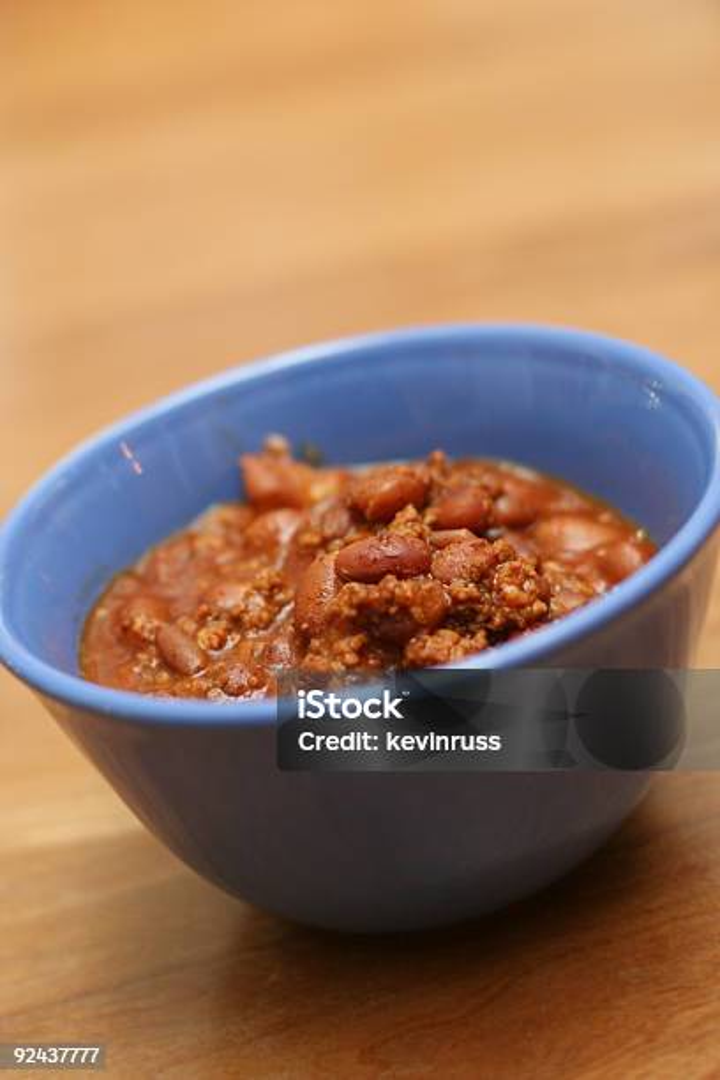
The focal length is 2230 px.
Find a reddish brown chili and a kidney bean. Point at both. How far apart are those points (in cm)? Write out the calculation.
Reddish brown chili: pixel (352, 574), depth ≈ 39.6 cm
Kidney bean: pixel (383, 558), depth ≈ 39.4 cm
Difference across the image ≈ 0.6 cm
Depth difference = 39.6 - 39.4 = 0.2 cm
Straight-line distance = √(difference across the image² + depth difference²) = √(0.6² + 0.2²) = 0.6 cm
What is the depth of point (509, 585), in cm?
39.1
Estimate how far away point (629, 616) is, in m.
0.36
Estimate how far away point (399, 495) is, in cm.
42.7
